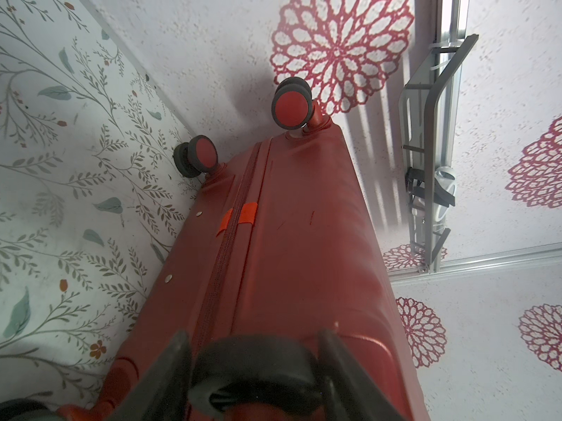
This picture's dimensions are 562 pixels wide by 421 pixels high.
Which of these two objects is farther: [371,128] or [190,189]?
[371,128]

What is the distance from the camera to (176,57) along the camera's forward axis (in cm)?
35.2

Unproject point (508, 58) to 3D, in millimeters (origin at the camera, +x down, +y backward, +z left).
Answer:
(-212, -382, -335)

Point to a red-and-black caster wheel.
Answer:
(252, 368)

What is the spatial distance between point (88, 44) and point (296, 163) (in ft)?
0.942

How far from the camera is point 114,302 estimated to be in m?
0.222

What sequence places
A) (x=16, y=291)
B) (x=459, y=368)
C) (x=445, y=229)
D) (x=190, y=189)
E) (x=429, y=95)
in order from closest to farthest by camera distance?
(x=16, y=291)
(x=429, y=95)
(x=190, y=189)
(x=445, y=229)
(x=459, y=368)

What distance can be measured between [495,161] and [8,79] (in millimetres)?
763

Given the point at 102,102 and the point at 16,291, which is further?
the point at 102,102

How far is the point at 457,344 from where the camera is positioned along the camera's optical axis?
2.584ft

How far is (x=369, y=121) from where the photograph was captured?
0.455 metres

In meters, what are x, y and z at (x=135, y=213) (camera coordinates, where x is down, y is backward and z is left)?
(0.003, -0.270, 0.176)

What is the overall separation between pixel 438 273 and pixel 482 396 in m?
0.325

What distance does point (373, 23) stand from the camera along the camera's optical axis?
1.114 feet

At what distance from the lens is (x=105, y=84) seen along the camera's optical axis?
0.275 metres

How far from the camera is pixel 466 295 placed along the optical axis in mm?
841

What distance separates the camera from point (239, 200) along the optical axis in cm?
28.3

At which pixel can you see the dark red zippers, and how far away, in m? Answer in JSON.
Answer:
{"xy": [227, 254], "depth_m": 0.219}

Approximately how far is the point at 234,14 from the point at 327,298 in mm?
361
